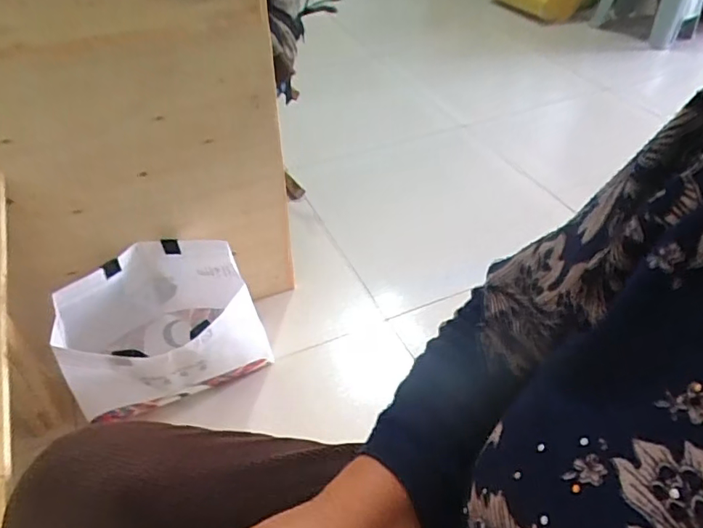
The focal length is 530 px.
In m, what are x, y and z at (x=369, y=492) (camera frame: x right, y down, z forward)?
(0.009, 0.115, 0.267)

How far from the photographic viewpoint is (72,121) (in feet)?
2.609

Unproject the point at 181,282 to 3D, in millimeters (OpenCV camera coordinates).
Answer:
(-324, 35, 1012)

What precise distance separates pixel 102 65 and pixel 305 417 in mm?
726

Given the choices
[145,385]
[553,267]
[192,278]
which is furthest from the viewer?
[192,278]

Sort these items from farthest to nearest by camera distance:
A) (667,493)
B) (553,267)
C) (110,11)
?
(110,11), (553,267), (667,493)

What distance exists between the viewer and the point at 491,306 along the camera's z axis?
0.330 m

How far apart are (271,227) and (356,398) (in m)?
0.396

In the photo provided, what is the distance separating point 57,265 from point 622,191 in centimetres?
89.6

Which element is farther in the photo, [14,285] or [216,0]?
[14,285]

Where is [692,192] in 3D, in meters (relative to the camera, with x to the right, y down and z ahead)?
(0.138, -0.029, 0.215)

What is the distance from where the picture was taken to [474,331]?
34.7 cm

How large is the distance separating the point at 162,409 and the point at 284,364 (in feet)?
0.788

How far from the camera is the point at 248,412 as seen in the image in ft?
3.395

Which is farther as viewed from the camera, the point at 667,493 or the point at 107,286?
the point at 107,286

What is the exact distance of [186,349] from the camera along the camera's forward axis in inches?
31.28

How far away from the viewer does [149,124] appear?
33.88 inches

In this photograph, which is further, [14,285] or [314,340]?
[314,340]

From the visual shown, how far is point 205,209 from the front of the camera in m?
0.977

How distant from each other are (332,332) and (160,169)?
460 mm

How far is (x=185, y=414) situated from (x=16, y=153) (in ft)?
1.674

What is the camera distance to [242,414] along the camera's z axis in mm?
1029

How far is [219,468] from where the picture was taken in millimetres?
399
